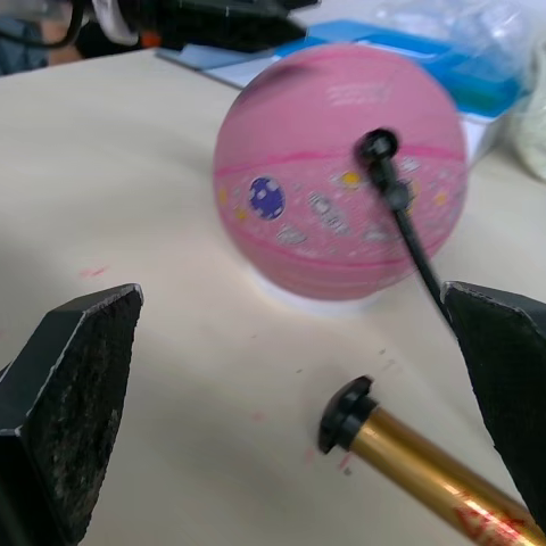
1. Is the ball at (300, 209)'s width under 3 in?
No
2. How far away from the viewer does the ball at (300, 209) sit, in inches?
9.5 in
